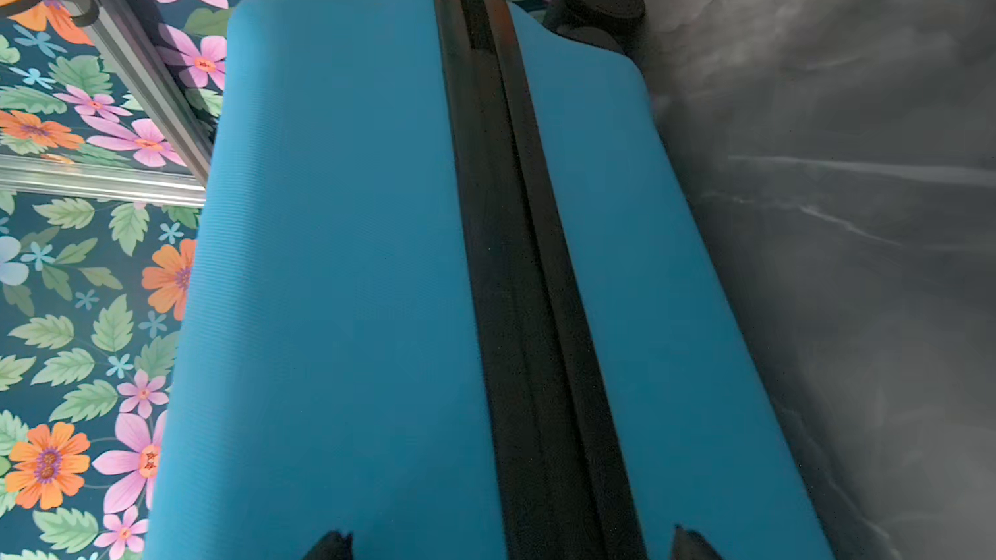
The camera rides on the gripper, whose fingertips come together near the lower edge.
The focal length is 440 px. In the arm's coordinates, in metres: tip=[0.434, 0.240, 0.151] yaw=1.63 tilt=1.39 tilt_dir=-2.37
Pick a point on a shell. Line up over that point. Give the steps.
Shell: at (327, 329)
Spot straight below the gripper: (944, 530)
Error right in the image: about -0.015 m
Error up in the image: about 0.048 m
Image right, in the arm's axes = (cos(yaw), sin(yaw)) = (cos(1.63), sin(1.63)) = (-0.059, 0.998)
Image up, in the arm's axes = (-sin(yaw), cos(yaw)) = (-0.998, -0.059)
Move = error right * image right + error up * image up = -0.015 * (-0.059, 0.998) + 0.048 * (-0.998, -0.059) = (-0.047, -0.018) m
Target = tip + move = (0.434, 0.240) + (-0.047, -0.018) = (0.387, 0.222) m
Distance to move = sqrt((-0.047)^2 + (-0.018)^2) = 0.050 m
Already lined up (within 0.02 m)? 0.050 >= 0.02, so no
